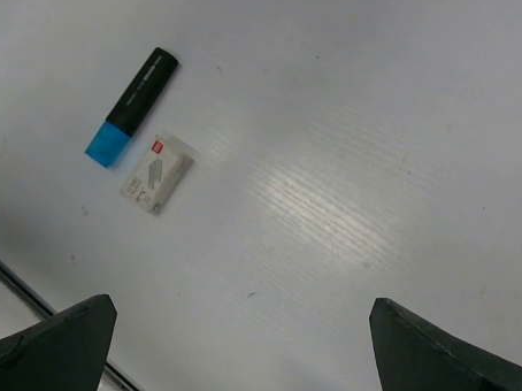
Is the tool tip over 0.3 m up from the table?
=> Nope
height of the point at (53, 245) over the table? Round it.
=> Roughly 0.00 m
